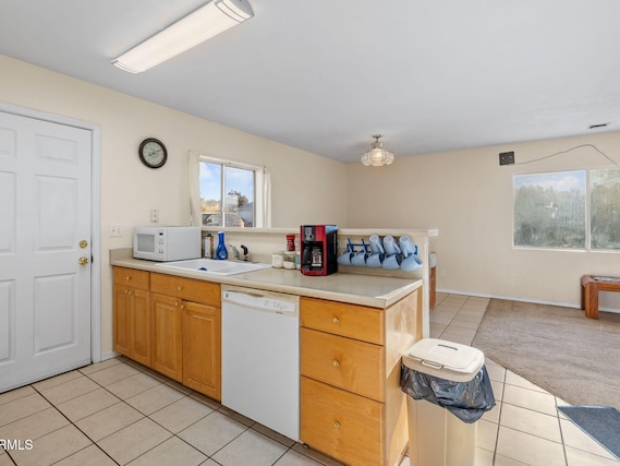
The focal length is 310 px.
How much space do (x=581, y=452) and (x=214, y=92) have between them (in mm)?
3739

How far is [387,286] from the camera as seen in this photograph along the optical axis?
67.2 inches

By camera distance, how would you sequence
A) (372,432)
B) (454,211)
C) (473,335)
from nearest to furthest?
(372,432)
(473,335)
(454,211)

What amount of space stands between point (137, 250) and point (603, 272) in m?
5.98

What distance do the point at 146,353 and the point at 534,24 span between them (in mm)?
3625

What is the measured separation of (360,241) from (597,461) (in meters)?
1.71

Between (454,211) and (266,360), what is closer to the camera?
(266,360)

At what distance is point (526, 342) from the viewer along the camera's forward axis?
3.28m

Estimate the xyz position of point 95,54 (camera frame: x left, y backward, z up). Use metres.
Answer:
(1.60, -2.25, 1.33)

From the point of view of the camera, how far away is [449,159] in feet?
18.0

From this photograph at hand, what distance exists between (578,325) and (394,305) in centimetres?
369

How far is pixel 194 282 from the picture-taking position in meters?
2.12

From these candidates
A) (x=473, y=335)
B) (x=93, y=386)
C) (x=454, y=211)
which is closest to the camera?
(x=93, y=386)

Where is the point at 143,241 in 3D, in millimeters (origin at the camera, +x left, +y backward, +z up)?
(1573, -2860, -82)

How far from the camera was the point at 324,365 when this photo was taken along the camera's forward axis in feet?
5.12

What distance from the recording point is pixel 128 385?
7.68 feet

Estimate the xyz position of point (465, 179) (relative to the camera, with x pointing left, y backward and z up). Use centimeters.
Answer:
(-268, -536, 92)

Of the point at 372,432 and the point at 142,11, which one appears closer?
the point at 372,432

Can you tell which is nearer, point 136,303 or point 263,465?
point 263,465

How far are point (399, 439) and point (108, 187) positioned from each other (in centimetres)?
303

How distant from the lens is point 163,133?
3274 mm

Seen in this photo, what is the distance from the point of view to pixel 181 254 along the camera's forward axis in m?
2.84

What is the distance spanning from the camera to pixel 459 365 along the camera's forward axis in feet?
4.72
